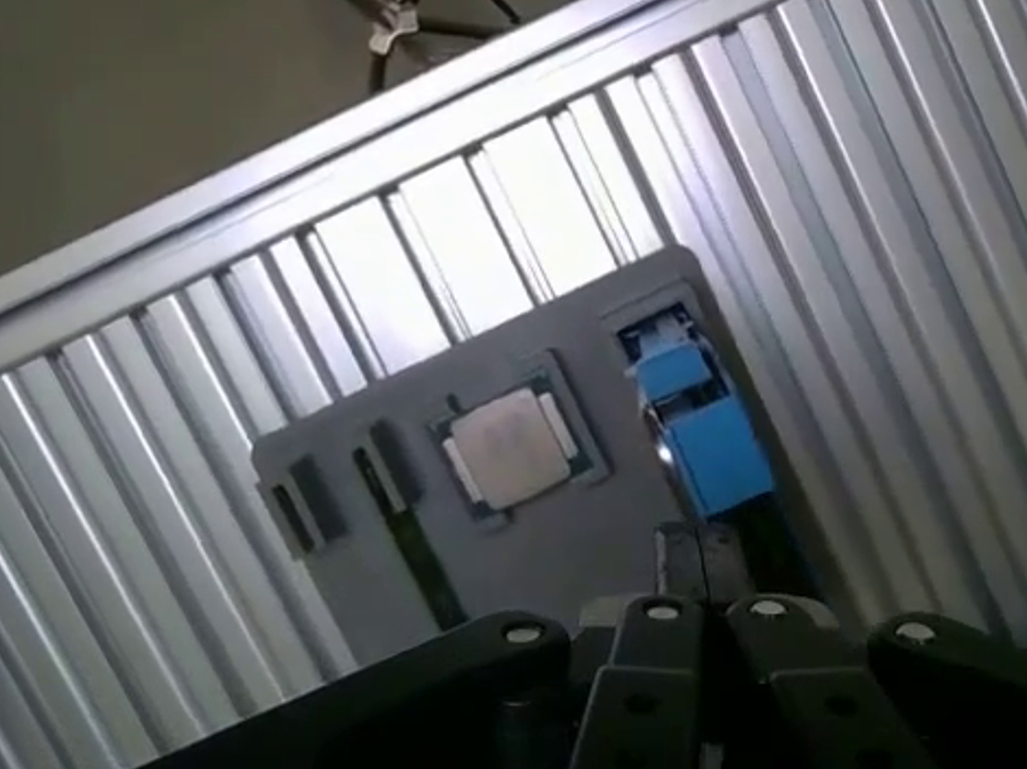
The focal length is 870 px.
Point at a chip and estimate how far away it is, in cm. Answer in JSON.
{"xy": [505, 451], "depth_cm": 35.2}
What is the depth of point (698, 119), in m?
0.36
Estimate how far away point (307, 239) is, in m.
0.36
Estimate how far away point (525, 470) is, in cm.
35.4
